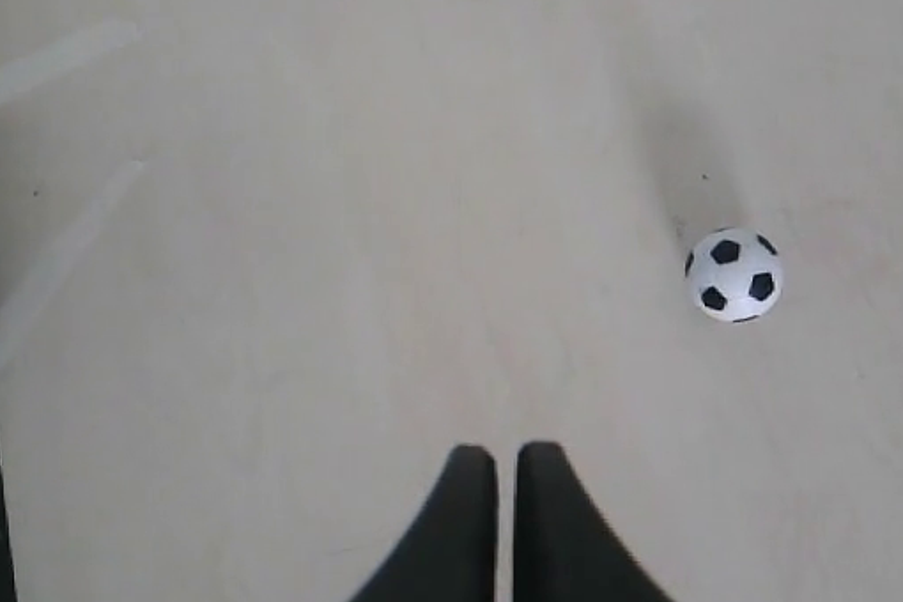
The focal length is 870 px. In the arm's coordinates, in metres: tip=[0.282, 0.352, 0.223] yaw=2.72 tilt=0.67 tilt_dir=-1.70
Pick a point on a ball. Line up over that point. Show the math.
Ball: at (735, 277)
Going straight down, the gripper lands at: (624, 517)
Offset right in the image ≈ 0.044 m
Offset up in the image ≈ 0.083 m
Image right, in the arm's axes = (cos(yaw), sin(yaw)) = (cos(2.72), sin(2.72)) = (-0.912, 0.409)
Image up, in the arm's axes = (-sin(yaw), cos(yaw)) = (-0.409, -0.912)
Move = offset right × image right + offset up × image up = 0.044 × (-0.912, 0.409) + 0.083 × (-0.409, -0.912) = (-0.074, -0.058) m
Target = tip + move = (0.282, 0.352) + (-0.074, -0.058) = (0.208, 0.294) m
Distance to move = √((-0.074)² + (-0.058)²) = 0.094 m
Lined up before the move (within 0.02 m)? 0.094 ≥ 0.02, so no
